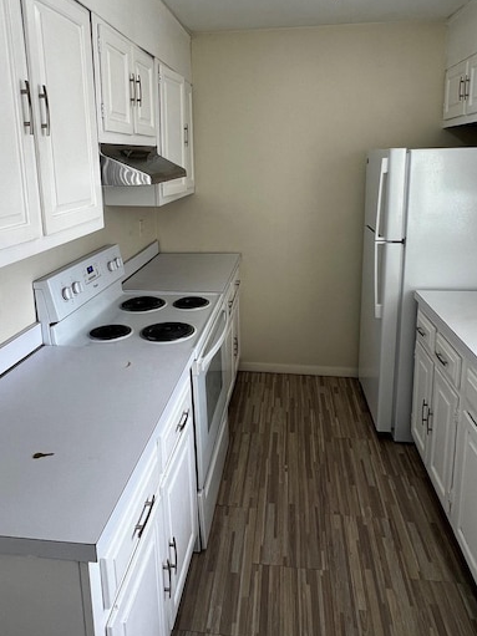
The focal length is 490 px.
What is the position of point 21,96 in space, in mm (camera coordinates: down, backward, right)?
(-590, -1219, -576)

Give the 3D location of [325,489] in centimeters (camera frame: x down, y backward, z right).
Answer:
(85, -264, 43)

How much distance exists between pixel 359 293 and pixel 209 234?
3.84 ft

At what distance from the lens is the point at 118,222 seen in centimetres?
288

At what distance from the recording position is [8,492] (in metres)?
1.16

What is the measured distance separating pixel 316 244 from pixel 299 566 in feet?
6.83

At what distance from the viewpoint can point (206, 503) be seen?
7.21 feet

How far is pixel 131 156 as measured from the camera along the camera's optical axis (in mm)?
2306

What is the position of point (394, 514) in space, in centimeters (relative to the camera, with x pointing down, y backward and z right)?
(90, -247, 72)

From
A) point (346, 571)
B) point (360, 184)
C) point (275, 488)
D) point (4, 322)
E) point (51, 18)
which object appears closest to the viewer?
point (51, 18)

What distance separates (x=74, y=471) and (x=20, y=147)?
0.84m

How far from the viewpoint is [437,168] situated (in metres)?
2.54

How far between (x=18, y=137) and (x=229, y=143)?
2.38 m

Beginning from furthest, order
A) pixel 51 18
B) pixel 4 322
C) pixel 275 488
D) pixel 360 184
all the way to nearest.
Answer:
1. pixel 360 184
2. pixel 275 488
3. pixel 4 322
4. pixel 51 18

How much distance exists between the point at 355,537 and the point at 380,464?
59cm

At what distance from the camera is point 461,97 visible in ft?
9.07

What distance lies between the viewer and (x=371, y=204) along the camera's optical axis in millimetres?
2947

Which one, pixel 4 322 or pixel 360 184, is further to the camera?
pixel 360 184

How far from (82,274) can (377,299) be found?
162 centimetres

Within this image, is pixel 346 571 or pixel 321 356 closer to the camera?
pixel 346 571

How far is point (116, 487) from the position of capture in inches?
46.5

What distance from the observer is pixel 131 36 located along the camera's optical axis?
6.62 feet

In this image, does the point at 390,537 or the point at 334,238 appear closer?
the point at 390,537
